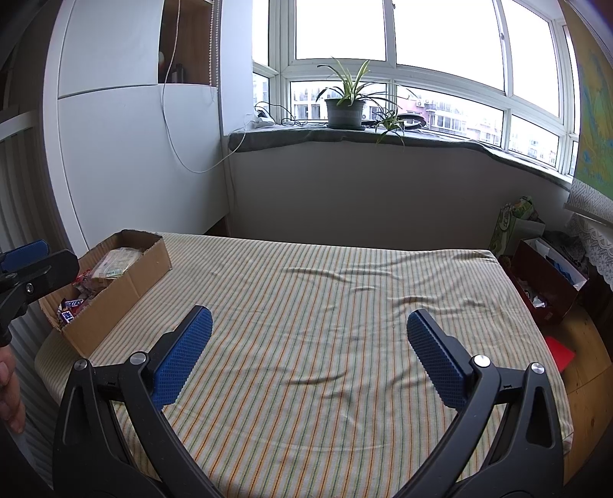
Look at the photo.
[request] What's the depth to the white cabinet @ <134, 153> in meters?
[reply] Depth: 0.424 m.
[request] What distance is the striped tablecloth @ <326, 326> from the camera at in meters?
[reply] The depth is 0.279 m.
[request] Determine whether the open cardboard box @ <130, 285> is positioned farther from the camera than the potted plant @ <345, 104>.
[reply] No.
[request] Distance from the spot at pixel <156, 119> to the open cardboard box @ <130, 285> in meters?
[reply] Best guess: 0.449 m.
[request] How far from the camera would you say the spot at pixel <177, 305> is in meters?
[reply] It's about 0.303 m away.
